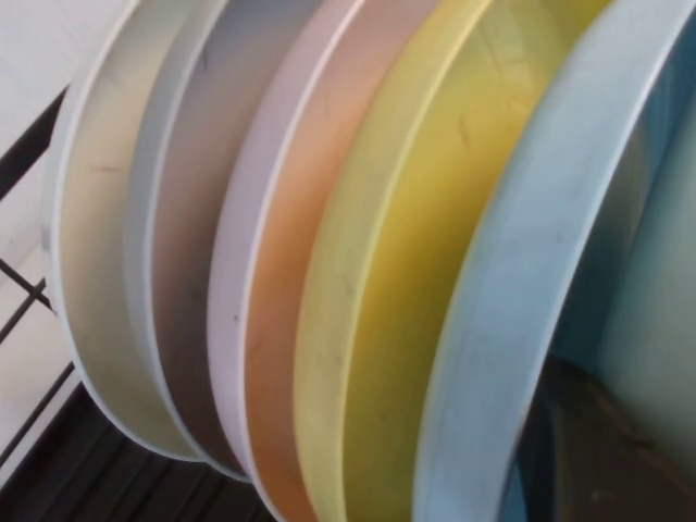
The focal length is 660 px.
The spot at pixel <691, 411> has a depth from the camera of 9.2 centimeters.
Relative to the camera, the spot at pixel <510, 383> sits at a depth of 9.1 centimeters.
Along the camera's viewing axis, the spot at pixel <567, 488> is 7.5 centimeters out.
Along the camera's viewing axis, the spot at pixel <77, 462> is 36.8 centimeters out.
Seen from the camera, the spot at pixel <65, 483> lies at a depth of 36.3 centimeters.
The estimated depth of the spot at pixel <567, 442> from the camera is 8.5 centimeters.
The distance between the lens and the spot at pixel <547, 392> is 9.7 centimeters.
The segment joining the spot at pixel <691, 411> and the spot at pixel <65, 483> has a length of 35.0 centimeters.
